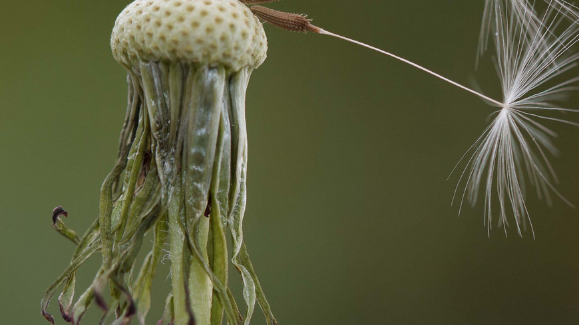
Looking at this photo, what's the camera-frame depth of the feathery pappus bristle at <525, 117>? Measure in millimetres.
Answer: 55 mm
